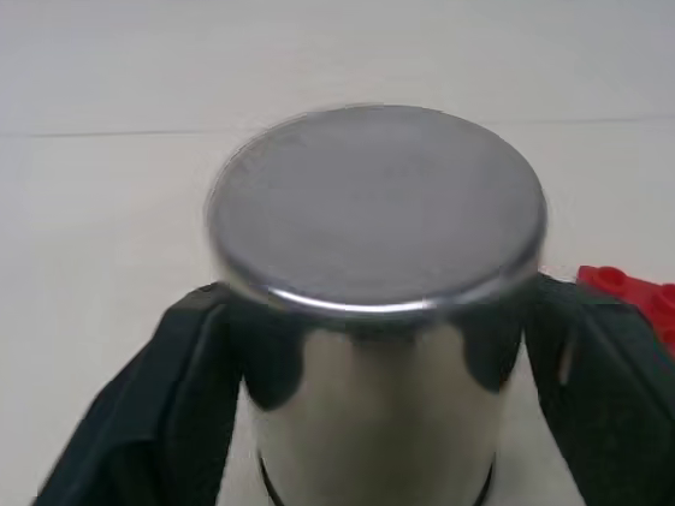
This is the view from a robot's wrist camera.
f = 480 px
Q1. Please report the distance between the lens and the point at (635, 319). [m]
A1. 0.07m.

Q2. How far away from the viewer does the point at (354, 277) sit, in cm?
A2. 6cm.

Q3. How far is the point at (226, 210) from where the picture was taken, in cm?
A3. 7cm.

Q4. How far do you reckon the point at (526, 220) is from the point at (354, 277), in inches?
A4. 1in.

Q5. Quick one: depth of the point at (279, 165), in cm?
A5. 8cm.

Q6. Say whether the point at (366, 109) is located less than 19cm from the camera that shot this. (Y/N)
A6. Y.

